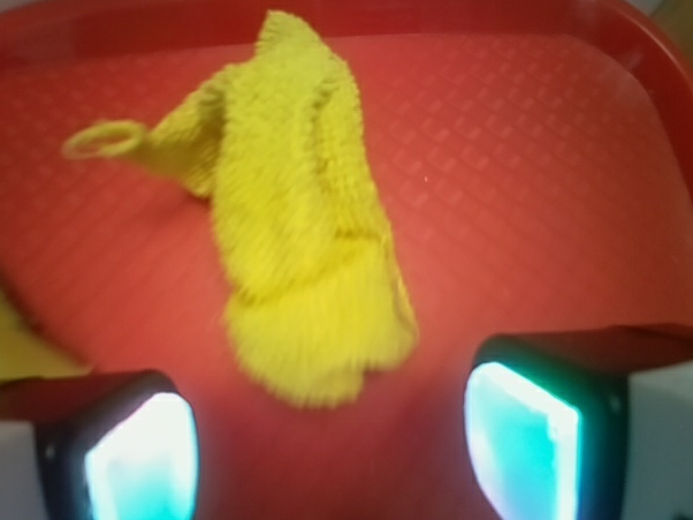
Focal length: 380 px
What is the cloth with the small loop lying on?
a red tray

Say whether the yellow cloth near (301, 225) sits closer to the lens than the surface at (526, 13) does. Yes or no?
Yes

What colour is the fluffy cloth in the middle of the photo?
yellow

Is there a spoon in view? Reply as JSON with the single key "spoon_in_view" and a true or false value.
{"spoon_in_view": false}

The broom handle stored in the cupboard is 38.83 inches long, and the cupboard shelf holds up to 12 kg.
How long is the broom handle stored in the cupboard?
38.83 inches

